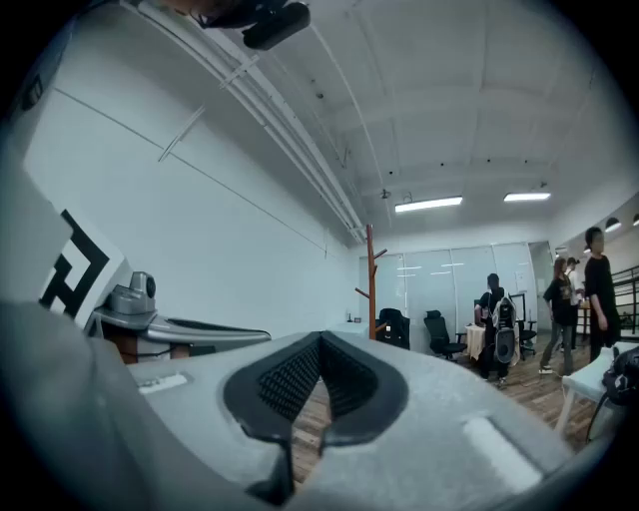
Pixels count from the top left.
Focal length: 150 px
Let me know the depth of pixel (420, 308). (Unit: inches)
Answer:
114.4 inches.
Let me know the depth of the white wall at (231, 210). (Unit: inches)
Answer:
47.7 inches.
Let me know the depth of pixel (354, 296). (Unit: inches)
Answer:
143.7 inches.
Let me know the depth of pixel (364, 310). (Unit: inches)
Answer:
137.7 inches.
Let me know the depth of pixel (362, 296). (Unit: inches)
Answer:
141.7 inches.
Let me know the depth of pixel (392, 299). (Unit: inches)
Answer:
127.9 inches.
